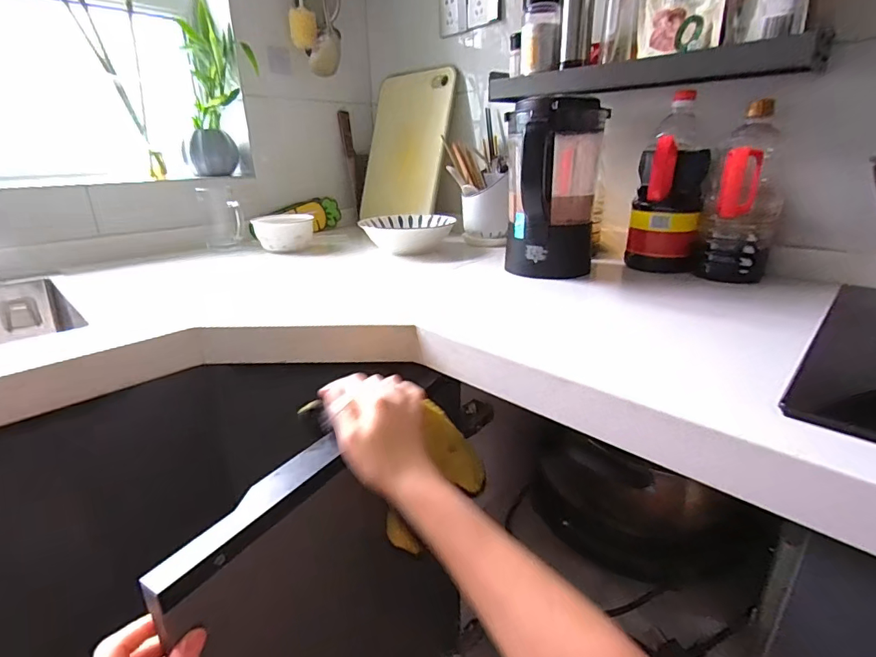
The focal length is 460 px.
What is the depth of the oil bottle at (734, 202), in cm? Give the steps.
Endpoints: (764, 98), (728, 283)
Physical span ≈ 28.4 cm
Apparent span = √((764 - 728)² + (283 - 98)²) = 188 px
Depth = focal length · physical span / apparent span = 460 · 28.4 / 188 = 69.5 cm
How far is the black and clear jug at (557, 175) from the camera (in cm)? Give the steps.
Endpoints: (559, 95), (556, 279)
Physical span ≈ 28.9 cm
Apparent span = √((559 - 556)² + (279 - 95)²) = 184 px
Depth = focal length · physical span / apparent span = 460 · 28.9 / 184 = 72.2 cm
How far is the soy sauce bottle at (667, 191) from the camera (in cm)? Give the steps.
Endpoints: (688, 89), (655, 273)
Physical span ≈ 30.8 cm
Apparent span = √((688 - 655)² + (273 - 89)²) = 187 px
Depth = focal length · physical span / apparent span = 460 · 30.8 / 187 = 75.8 cm
